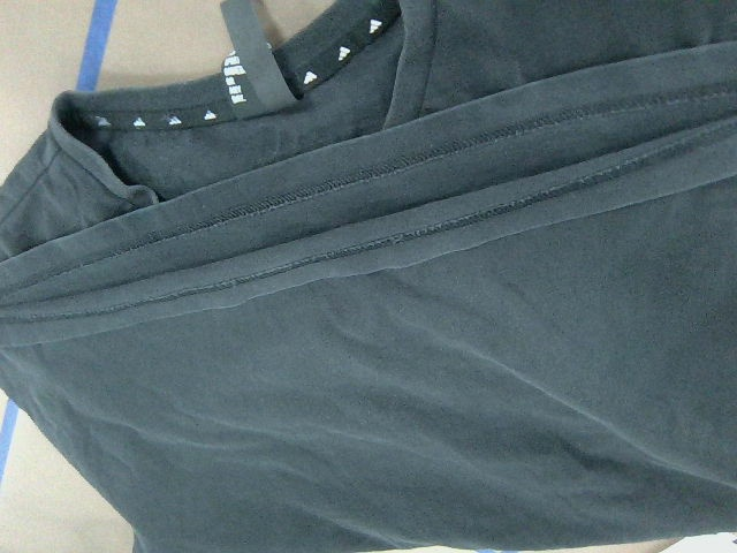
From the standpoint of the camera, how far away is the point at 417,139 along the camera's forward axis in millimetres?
240

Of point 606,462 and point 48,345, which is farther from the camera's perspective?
point 48,345

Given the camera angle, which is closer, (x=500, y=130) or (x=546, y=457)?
(x=500, y=130)

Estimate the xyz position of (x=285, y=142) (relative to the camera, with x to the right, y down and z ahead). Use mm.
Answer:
(-42, -65, 261)

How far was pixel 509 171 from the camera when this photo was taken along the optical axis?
0.783 feet

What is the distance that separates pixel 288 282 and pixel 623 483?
0.777 feet

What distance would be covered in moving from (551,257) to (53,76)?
0.863 ft

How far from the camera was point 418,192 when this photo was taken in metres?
0.252

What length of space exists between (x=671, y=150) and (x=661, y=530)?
244mm

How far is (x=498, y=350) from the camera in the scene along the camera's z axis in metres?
0.284

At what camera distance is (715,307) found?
0.842 ft

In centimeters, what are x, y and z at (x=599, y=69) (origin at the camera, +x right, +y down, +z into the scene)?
(9.1, -8.2, 21.1)

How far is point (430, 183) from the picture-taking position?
0.248 meters

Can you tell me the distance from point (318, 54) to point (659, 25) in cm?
13.8

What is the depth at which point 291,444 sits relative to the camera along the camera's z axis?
362mm

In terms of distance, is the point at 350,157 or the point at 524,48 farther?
the point at 350,157

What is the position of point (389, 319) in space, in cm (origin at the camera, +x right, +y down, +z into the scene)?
(1.1, 2.5, 29.3)

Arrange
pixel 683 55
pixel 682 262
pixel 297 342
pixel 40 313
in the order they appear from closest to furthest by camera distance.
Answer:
1. pixel 683 55
2. pixel 682 262
3. pixel 297 342
4. pixel 40 313

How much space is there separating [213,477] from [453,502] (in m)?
0.178

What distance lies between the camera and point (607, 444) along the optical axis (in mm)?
315

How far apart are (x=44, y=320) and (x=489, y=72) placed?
31.3 cm

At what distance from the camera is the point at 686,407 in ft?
0.920

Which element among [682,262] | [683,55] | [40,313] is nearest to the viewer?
[683,55]
